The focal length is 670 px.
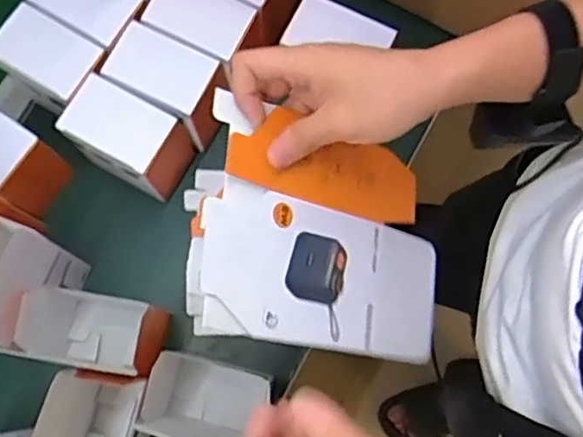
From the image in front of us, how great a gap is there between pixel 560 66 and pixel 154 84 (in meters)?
0.371

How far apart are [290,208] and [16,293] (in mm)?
264

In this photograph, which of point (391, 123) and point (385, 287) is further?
point (385, 287)

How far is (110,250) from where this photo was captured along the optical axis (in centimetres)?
73.5

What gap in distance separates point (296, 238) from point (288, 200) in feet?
0.087

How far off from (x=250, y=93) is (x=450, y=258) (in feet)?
1.672

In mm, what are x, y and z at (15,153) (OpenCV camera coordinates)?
(-254, -60, 618)

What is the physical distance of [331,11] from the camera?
65.6cm

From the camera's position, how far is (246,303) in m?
0.422

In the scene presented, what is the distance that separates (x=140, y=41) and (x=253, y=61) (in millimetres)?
263

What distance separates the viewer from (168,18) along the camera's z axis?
2.129 feet

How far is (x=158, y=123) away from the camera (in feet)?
2.052

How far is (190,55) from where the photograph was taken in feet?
2.107

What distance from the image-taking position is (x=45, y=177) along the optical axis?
699 mm

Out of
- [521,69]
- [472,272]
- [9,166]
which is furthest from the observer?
[472,272]

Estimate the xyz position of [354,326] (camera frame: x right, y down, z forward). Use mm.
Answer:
(45, 77, 479)

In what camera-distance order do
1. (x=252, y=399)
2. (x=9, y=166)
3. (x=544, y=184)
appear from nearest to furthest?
(x=544, y=184) → (x=9, y=166) → (x=252, y=399)

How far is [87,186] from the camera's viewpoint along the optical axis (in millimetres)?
723

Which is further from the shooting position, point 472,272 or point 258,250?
point 472,272

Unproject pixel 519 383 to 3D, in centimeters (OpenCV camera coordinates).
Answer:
(17.1, 12.4, 49.9)

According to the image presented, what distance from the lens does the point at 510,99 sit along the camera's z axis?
0.440m

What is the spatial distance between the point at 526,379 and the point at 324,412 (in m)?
0.212

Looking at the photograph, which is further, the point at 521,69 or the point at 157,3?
the point at 157,3
